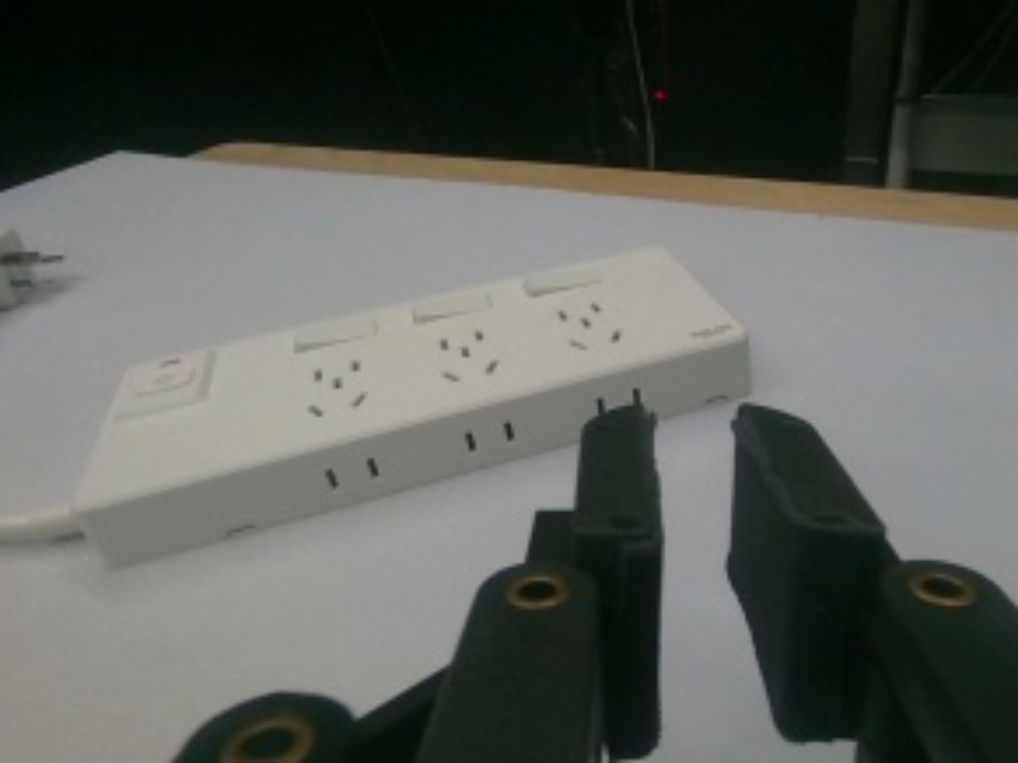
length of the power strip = 0.212 m
